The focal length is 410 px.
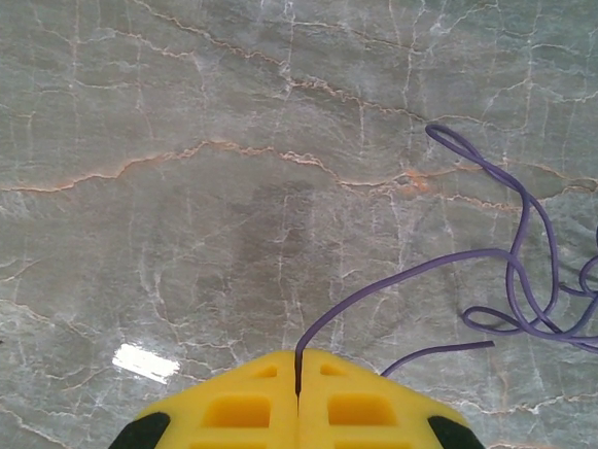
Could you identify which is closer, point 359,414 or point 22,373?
point 359,414

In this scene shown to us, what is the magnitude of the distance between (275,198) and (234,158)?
0.020 m

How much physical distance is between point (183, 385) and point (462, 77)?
5.93 inches

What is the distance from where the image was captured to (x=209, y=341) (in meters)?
0.144

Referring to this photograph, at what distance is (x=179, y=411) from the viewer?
6.5cm

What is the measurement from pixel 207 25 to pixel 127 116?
4.3cm

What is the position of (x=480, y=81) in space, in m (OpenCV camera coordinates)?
(0.067, -0.052, 0.149)

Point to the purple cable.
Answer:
(524, 231)

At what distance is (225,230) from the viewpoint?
0.143 m

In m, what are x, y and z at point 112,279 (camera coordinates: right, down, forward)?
(-0.066, 0.019, 0.141)

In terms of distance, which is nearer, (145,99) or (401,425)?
(401,425)

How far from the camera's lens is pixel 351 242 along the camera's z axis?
147 millimetres

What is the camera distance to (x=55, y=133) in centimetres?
13.8

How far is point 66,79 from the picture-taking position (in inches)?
5.44

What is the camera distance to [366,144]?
0.146 meters

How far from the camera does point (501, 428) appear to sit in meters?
0.153

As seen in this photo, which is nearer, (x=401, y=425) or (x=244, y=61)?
(x=401, y=425)

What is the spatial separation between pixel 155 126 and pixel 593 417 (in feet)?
0.641
